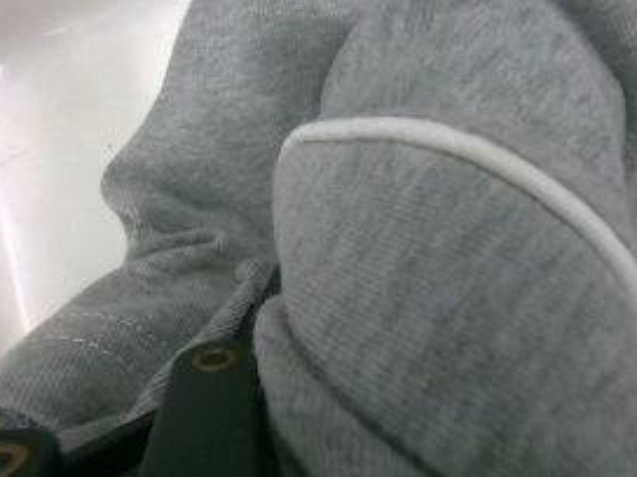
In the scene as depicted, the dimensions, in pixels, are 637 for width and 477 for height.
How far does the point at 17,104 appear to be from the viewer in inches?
6.24

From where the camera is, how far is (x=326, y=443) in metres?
0.06

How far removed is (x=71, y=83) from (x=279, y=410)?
0.13 meters

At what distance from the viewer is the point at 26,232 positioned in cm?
14.8

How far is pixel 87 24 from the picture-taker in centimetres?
16.2

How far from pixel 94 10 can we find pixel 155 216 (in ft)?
0.27

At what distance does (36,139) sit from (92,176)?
21 mm

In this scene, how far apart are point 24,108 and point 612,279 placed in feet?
0.53

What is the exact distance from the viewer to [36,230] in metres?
0.15

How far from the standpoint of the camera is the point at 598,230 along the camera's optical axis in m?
0.06

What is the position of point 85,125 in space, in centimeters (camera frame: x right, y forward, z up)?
(-6.5, 15.3, 3.2)

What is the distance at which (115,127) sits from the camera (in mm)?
151

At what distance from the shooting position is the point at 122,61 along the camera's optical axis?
0.16 metres

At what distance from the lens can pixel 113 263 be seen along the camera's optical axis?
141 millimetres

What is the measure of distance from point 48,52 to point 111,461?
0.13 metres

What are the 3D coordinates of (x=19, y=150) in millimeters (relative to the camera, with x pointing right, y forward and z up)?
(-83, 154, 25)

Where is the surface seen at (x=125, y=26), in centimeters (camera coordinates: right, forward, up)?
(-5.6, 15.9, 6.3)
